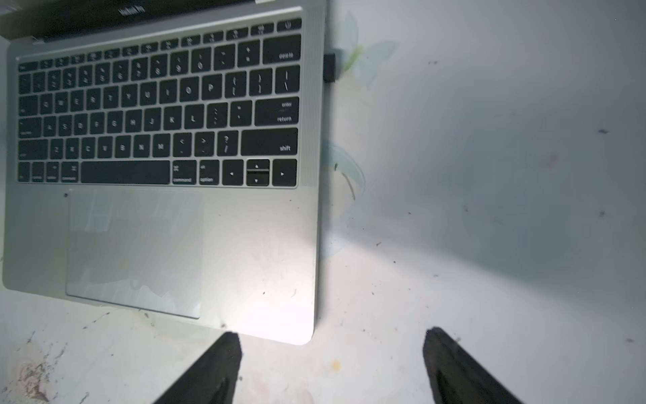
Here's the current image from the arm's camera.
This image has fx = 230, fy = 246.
Please tell me how far I should go up or down in the tool frame to center on the receiver @ (328,68). I need it in centimetres. Number only. Use signs: + is down.

-9.8

